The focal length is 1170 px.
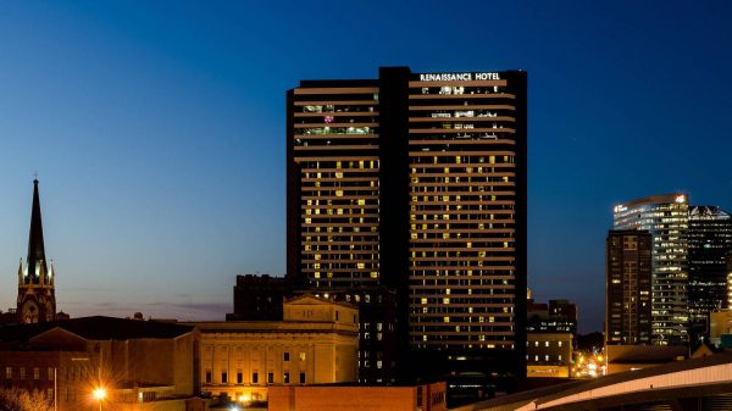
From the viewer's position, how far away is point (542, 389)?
7838 cm

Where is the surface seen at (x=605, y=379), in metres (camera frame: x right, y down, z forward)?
(10.20, 7.42, 49.62)

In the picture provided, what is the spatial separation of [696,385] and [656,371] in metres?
6.02

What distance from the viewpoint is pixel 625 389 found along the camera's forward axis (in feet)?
149

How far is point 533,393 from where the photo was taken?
78062 mm

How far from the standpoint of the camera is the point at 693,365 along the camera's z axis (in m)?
40.9

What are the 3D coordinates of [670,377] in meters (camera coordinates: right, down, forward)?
(10.81, 6.11, 41.41)

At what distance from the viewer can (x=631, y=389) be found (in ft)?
146

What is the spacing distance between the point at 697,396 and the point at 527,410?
71.8 ft

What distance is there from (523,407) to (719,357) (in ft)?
72.3

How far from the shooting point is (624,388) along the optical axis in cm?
4538

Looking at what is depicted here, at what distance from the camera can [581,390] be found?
168ft

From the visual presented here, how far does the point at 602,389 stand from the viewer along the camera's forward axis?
47.9 metres

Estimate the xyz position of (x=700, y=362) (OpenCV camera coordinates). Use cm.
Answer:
(1159, 545, 4034)

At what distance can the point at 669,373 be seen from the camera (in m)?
41.4
